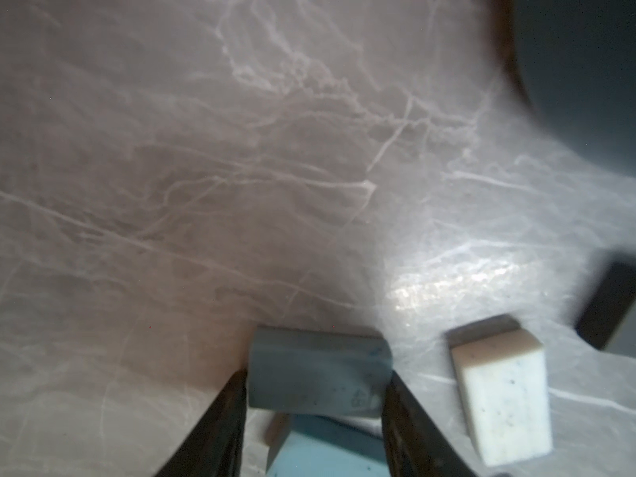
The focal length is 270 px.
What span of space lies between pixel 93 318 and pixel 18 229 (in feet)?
0.11

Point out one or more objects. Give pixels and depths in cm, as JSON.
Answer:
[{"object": "grey-blue eraser", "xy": [314, 358], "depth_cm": 8.4}, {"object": "white eraser", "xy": [499, 392], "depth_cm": 8.6}, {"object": "light blue eraser", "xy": [326, 450], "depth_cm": 9.5}]

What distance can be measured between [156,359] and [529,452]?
133 millimetres

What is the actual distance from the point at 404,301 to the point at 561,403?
7.4cm

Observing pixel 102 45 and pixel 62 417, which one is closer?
pixel 102 45

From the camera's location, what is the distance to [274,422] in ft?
0.34

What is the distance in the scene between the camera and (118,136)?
0.230 feet

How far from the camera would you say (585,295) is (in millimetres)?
86

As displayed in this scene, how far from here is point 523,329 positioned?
0.287 ft

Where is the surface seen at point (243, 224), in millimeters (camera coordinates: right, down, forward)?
(-22, -4, 78)

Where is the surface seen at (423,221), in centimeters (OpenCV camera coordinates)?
(3.0, -0.5, 7.8)

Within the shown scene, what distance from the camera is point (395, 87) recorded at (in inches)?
2.62

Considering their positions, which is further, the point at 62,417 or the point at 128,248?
the point at 62,417

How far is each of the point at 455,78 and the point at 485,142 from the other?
1.7 cm

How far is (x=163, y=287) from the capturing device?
85 mm

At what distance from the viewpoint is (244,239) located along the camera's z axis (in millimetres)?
79

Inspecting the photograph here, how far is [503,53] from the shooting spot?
0.06 meters

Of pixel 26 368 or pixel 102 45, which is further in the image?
pixel 26 368
